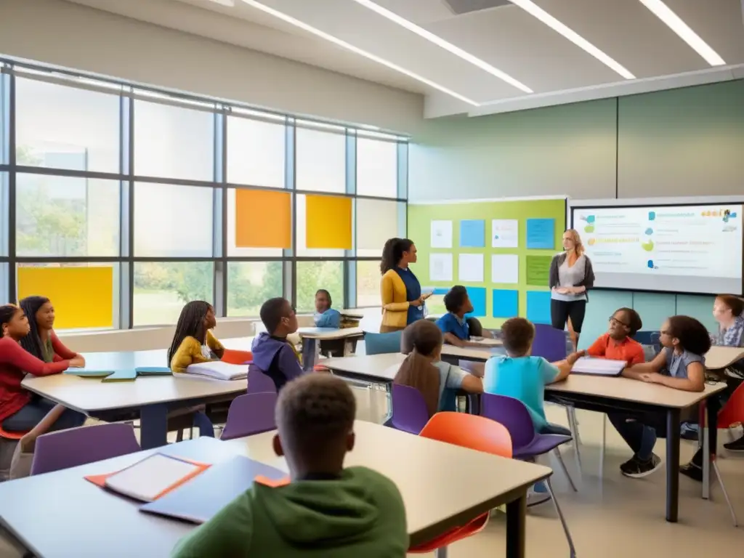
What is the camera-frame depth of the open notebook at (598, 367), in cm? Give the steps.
Edges: (573, 363), (624, 367)
True size across the line of sight ≈ 30.7 cm
Apparent size = √((624 - 573)² + (367 - 363)²) = 51 px
Focal length ≈ 670 px
Distance from the camera = focal length × true size / apparent size = 670 × 30.7 / 51 = 403.3 cm
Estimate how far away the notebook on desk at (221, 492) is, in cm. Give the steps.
Edges: (139, 509), (285, 474)
True size across the line of sight ≈ 40.3 cm
Apparent size = √((285 - 139)² + (509 - 474)²) = 150 px
Distance from the camera = focal length × true size / apparent size = 670 × 40.3 / 150 = 180.0 cm
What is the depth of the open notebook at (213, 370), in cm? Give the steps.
Edges: (189, 365), (247, 374)
True size across the line of sight ≈ 33.9 cm
Apparent size = √((247 - 189)² + (374 - 365)²) = 59 px
Distance from the camera = focal length × true size / apparent size = 670 × 33.9 / 59 = 385.0 cm
